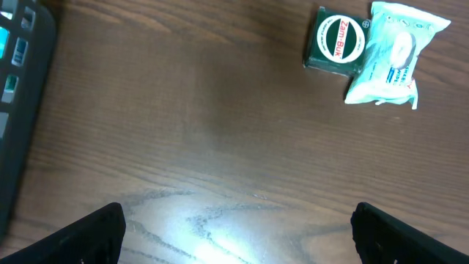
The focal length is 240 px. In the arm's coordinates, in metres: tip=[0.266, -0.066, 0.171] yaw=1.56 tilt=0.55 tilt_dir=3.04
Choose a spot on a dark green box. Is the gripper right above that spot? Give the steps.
Dark green box: at (334, 54)
Going straight down, the gripper lands at: (226, 175)
Gap right in the picture ≈ 0.119 m
Gap up in the picture ≈ 0.136 m
Picture right, in the arm's axes = (cos(yaw), sin(yaw)) = (cos(1.56), sin(1.56)) = (0.011, 1.000)
Picture up, in the arm's axes = (-sin(yaw), cos(yaw)) = (-1.000, 0.011)
Move = gap right × picture right + gap up × picture up = 0.119 × (0.011, 1.000) + 0.136 × (-1.000, 0.011) = (-0.135, 0.120) m
Target = tip + move = (0.266, -0.066) + (-0.135, 0.120) = (0.131, 0.054) m
Length of the move = √((-0.135)² + 0.120²) = 0.181 m
Lined up (within 0.02 m)? 0.181 ≥ 0.02, so no
